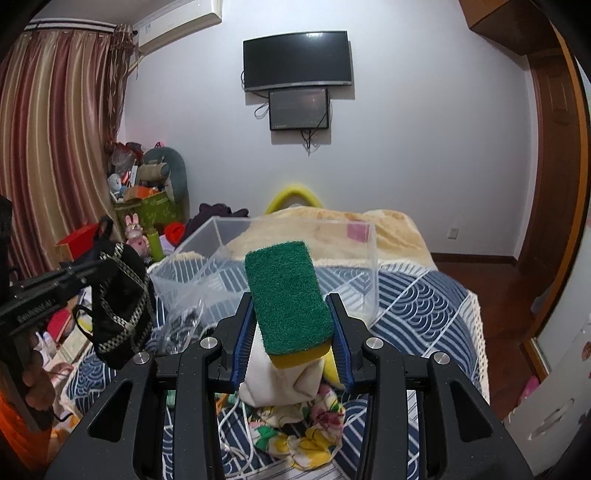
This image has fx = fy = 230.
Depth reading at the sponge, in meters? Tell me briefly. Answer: I'd say 0.106m.
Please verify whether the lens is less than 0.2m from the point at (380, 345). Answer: Yes.
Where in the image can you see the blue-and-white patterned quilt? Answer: (417, 295)
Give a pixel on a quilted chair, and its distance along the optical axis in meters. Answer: I don't see a quilted chair.
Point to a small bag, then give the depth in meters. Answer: (122, 314), 0.163m
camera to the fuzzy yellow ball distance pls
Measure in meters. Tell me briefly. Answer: I don't see the fuzzy yellow ball anywhere in the frame.
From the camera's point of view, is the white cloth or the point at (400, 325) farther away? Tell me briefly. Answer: The point at (400, 325) is farther.
